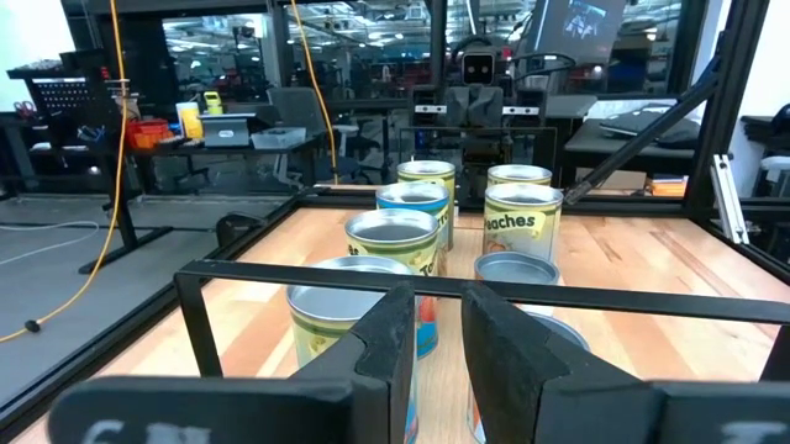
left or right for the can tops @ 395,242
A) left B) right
A
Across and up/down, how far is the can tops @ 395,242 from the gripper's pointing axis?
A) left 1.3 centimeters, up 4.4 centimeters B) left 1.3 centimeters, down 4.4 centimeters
B
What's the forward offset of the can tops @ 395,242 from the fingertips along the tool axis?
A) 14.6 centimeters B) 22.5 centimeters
A
